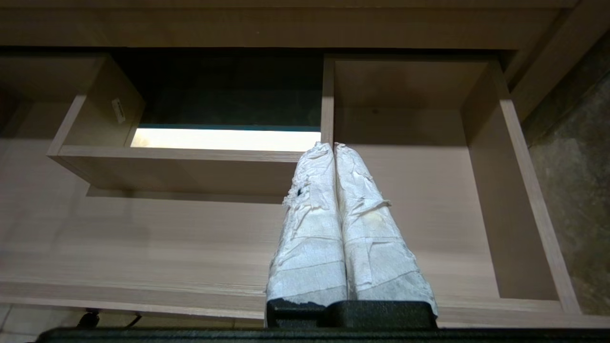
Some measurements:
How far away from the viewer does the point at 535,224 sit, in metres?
Approximately 0.353 metres.

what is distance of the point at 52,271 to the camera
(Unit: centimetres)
Approximately 46.3 centimetres.

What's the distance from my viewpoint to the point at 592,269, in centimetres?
Approximately 40.6 centimetres.

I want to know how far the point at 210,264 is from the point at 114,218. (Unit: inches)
Approximately 7.2 inches.

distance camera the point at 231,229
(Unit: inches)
Approximately 18.9 inches.

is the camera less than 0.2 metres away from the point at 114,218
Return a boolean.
False

